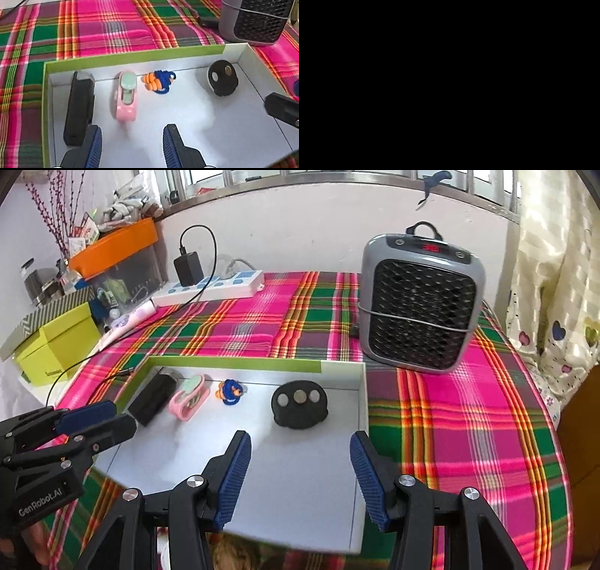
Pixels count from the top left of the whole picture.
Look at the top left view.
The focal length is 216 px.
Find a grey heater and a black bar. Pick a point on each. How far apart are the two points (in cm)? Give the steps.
Grey heater: at (258, 6), depth ≈ 24.5 cm
Black bar: at (78, 109), depth ≈ 17.1 cm
Offset across the image ≈ 24.8 cm
Depth offset = 24.5 - 17.1 = 7.4 cm
Distance = sqrt(offset across the image^2 + depth offset^2) = sqrt(24.8^2 + 7.4^2) = 25.9 cm
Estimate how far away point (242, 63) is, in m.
0.257
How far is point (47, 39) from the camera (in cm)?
27.1
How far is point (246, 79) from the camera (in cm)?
24.8
